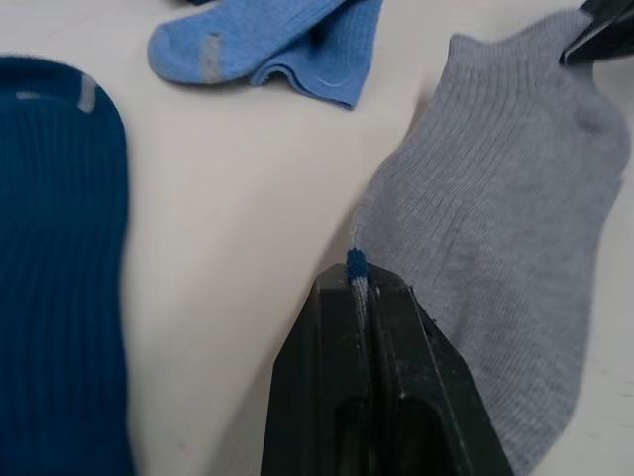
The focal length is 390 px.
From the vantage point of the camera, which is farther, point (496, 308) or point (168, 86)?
point (168, 86)

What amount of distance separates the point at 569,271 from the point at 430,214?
0.147 feet

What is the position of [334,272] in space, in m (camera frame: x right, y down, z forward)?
(0.004, 0.008, 0.085)

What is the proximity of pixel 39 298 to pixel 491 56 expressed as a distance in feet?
0.649

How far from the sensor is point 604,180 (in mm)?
145

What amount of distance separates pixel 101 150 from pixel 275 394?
0.142m

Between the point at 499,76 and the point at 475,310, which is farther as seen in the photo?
the point at 499,76

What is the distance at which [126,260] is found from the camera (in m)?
0.134

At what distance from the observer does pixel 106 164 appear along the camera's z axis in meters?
0.157

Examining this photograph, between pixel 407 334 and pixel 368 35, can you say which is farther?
pixel 368 35

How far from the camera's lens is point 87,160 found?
0.510 feet

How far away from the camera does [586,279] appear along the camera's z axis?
119 millimetres

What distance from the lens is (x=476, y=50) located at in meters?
0.176

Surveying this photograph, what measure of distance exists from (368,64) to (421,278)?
0.137 meters

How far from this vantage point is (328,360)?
60 mm

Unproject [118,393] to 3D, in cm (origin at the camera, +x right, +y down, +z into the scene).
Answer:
(-5.5, 4.3, 10.8)

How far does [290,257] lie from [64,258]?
74 millimetres

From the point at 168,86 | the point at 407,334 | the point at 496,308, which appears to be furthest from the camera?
the point at 168,86

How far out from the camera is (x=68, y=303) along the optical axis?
117mm

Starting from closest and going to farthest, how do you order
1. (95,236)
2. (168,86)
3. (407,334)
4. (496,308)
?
(407,334) < (496,308) < (95,236) < (168,86)

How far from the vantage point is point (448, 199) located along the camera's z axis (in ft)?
0.418

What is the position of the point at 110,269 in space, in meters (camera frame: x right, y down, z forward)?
(-0.068, 0.011, 0.129)
